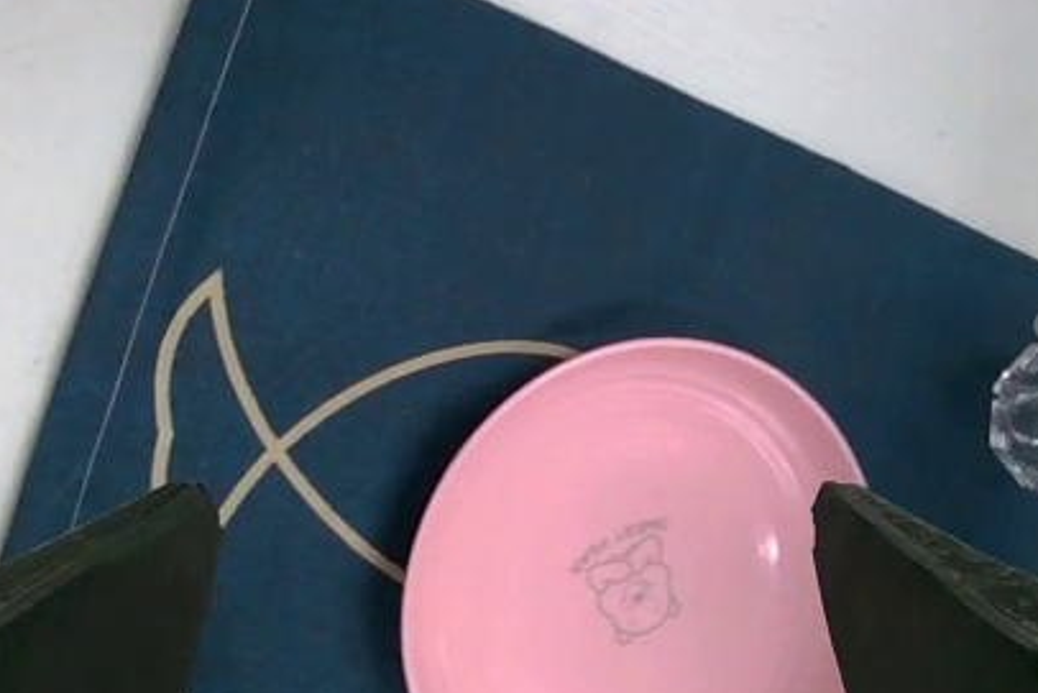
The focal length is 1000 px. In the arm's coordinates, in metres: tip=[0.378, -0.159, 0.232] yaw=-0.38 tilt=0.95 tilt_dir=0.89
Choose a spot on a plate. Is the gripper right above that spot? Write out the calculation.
Plate: pixel (622, 663)
Where the gripper would land: (308, 443)
Error right in the picture ≈ 0.120 m
Error up in the picture ≈ -0.090 m
Picture right, in the arm's axes = (cos(yaw), sin(yaw)) = (cos(-0.38), sin(-0.38)) = (0.929, -0.371)
Picture up, in the arm's axes = (-sin(yaw), cos(yaw)) = (0.371, 0.929)
Move = error right × picture right + error up × picture up = 0.120 × (0.929, -0.371) + (-0.090) × (0.371, 0.929) = (0.078, -0.128) m
Target = tip + move = (0.378, -0.159) + (0.078, -0.128) = (0.456, -0.287) m
Distance to move = √(0.078² + (-0.128)²) = 0.150 m
Lined up (within 0.02 m)? 0.150 ≥ 0.02, so no
